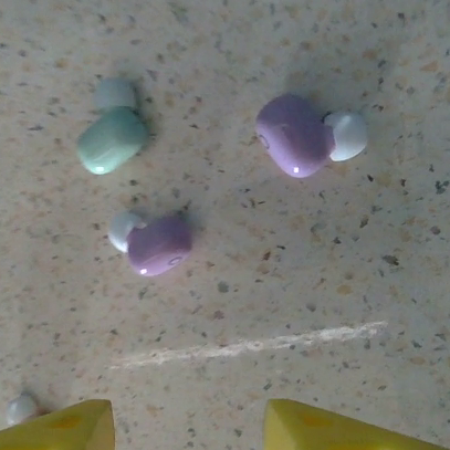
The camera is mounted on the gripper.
For the fingertips to be even with the small white nub @ 22,408, the arm must advance 67 mm.
Measured along the approach axis, the fingertips are short of the pale scratch @ 248,347 by 48 mm.
